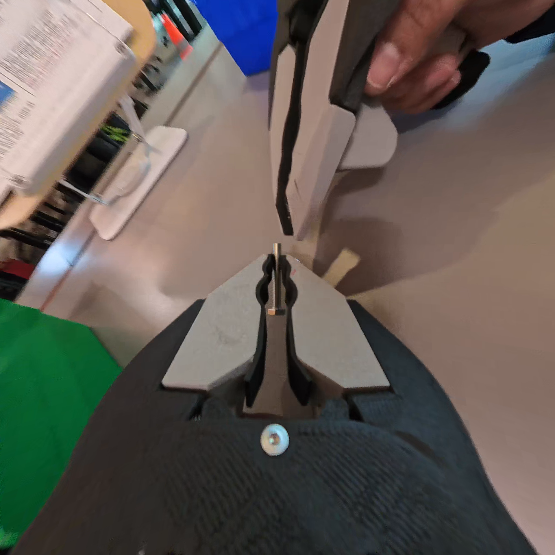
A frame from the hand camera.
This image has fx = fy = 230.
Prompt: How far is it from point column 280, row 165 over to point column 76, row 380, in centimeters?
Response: Somewhere around 21.0 centimetres.

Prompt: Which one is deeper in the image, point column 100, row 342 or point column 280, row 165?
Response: The more distant is point column 100, row 342.

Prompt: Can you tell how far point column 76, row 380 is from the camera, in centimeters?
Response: Estimated at 17.3 centimetres.

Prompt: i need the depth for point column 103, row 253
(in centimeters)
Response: 37.5 centimetres.

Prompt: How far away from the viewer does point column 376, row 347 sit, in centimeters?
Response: I'd estimate 7.5 centimetres.

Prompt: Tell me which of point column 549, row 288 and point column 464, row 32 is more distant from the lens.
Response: Point column 464, row 32, by depth.

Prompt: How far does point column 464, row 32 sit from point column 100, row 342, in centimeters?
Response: 41.2 centimetres or so.

